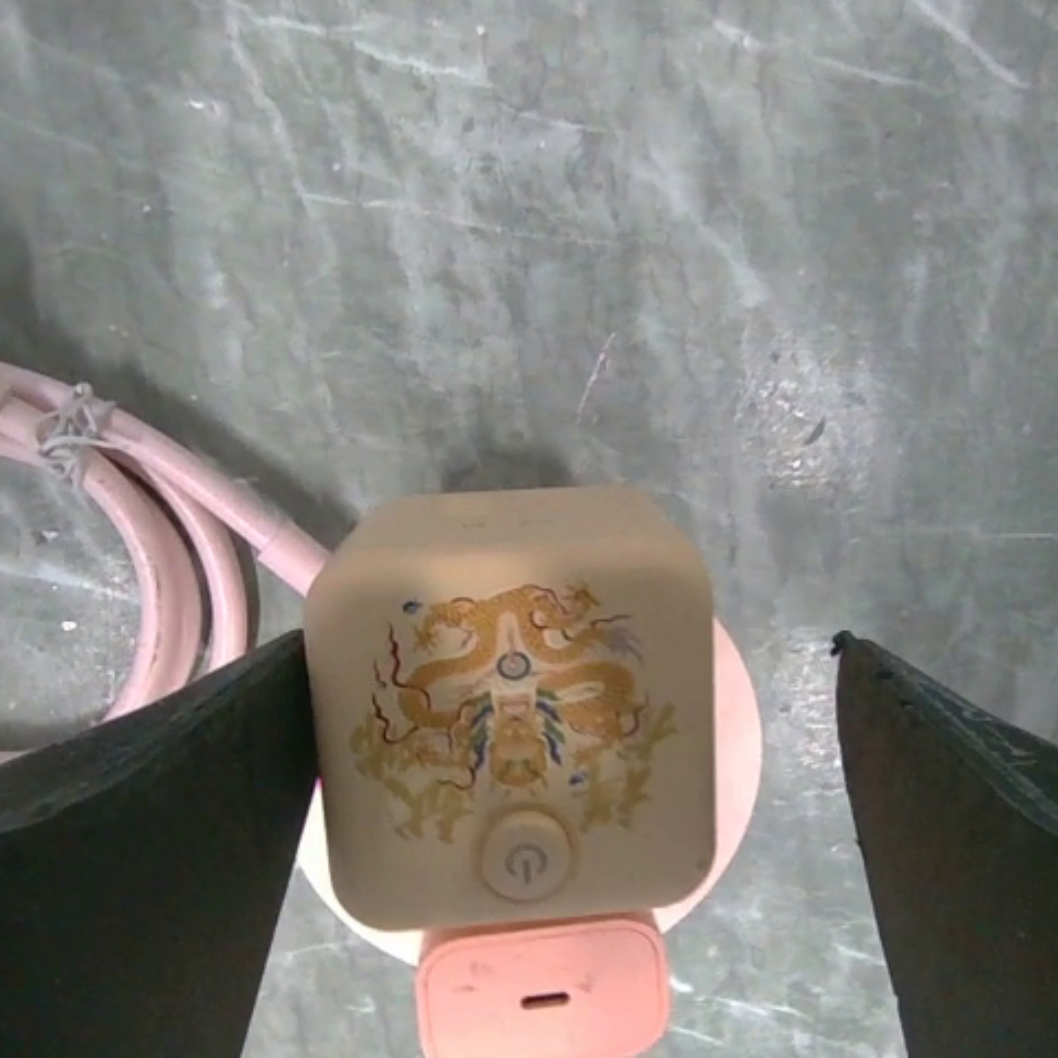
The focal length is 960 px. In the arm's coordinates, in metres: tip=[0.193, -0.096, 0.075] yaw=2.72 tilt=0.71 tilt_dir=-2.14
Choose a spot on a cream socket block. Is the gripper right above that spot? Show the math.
Cream socket block: pixel (510, 607)
Where the gripper would land: (582, 646)
Offset right in the image ≈ -0.011 m
Offset up in the image ≈ 0.012 m
Image right, in the arm's axes = (cos(yaw), sin(yaw)) = (cos(2.72), sin(2.72)) = (-0.912, 0.409)
Image up, in the arm's axes = (-sin(yaw), cos(yaw)) = (-0.409, -0.912)
Move = offset right * image right + offset up * image up = -0.011 * (-0.912, 0.409) + 0.012 * (-0.409, -0.912) = (0.005, -0.015) m
Goal = tip + move = (0.193, -0.096) + (0.005, -0.015) = (0.198, -0.111) m
Length of the move = sqrt(0.005^2 + (-0.015)^2) = 0.016 m
Lined up (within 0.02 m)? 0.016 < 0.02, so yes
